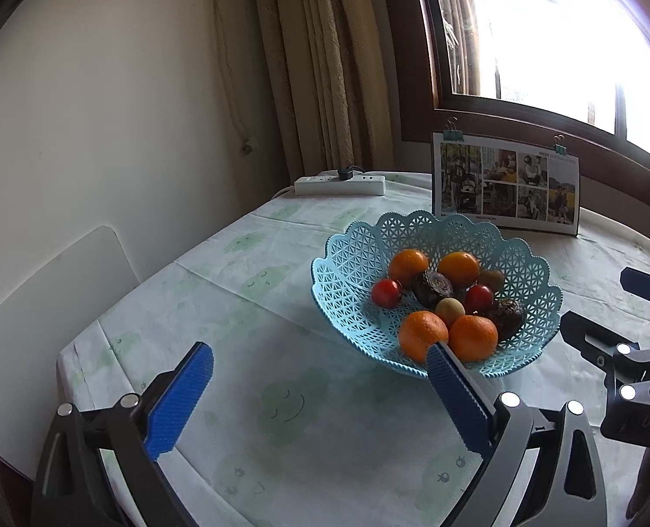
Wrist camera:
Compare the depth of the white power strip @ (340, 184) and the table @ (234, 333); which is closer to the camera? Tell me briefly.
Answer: The table, by the look of it.
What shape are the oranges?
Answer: Round
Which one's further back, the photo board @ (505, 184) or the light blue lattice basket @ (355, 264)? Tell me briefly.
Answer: The photo board is the farther one.
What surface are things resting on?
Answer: They are on a table covered with a pale cloth with green smiley prints.
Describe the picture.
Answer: A light blue lattice basket of fruit sits on a cloth-covered table by a window, with a power strip, a photo display and black gripper parts in view.
